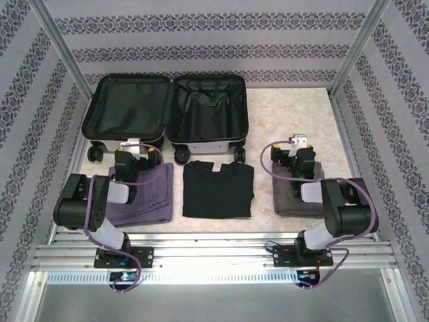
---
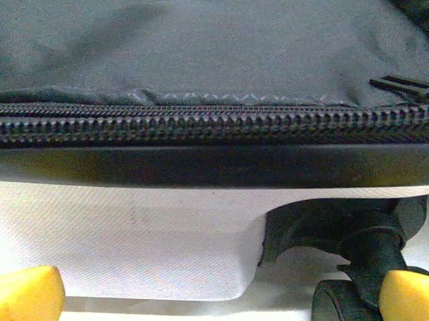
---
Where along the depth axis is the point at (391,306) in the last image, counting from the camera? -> 8.8 centimetres
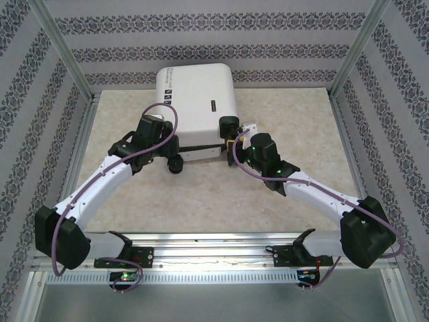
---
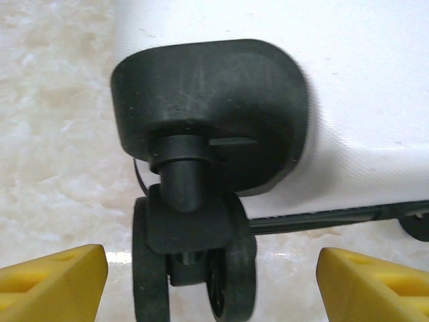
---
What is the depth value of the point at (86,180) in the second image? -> 9.2 centimetres
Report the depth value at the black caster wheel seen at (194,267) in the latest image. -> 8.4 centimetres
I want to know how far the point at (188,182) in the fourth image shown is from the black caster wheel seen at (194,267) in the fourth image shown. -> 2.9 centimetres
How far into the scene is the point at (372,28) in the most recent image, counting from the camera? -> 9.4 centimetres
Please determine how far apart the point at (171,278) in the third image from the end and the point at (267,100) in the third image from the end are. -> 7.6 centimetres
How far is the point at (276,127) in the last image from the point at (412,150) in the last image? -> 5.0 centimetres
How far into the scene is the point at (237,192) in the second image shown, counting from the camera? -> 9.2 centimetres
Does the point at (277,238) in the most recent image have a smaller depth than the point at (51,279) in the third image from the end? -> no
